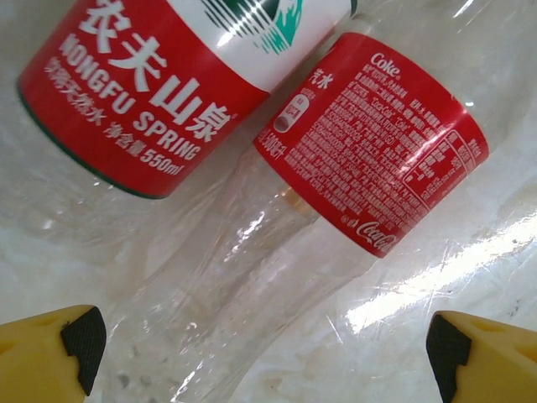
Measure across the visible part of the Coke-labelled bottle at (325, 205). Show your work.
Actual size ≈ 5.3 cm
Opposite edges: (253, 147), (384, 254)
Size in the image = √((384 - 253)² + (254 - 147)²) = 169 px
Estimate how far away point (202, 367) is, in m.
0.183
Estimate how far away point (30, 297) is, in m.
0.182
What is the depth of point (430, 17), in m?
0.133
